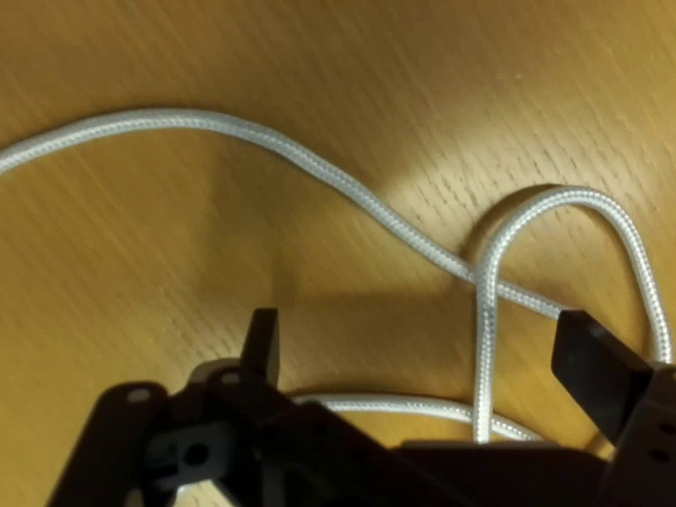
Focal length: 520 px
What's the 3D distance the spot at pixel <479, 199> to the spot at pixel <412, 187> in cm?
2.3 centimeters
What's the camera's distance to the spot at pixel <412, 187> in cm?
17.4 centimeters
does the spot at pixel <151, 416> sit closer to the lens than the spot at pixel <533, 196> does
Return a boolean.
true
How far is the spot at pixel <51, 209> from me, looking through this camera in cm?
16.7 centimeters
what is distance of the spot at pixel <520, 351> to the camera
Give it in cm.
18.7 centimeters
